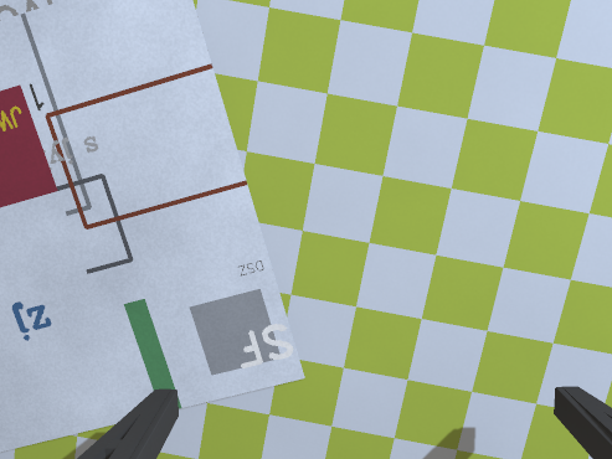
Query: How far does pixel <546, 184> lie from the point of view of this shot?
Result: approximately 5.5 in
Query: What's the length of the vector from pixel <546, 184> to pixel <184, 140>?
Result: approximately 3.8 in
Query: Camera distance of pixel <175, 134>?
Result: approximately 5.5 in
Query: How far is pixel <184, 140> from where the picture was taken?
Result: approximately 5.5 in
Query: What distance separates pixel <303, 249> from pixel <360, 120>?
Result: approximately 1.5 in
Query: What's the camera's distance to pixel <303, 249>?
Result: approximately 5.7 in
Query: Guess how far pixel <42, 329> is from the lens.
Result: approximately 6.0 in
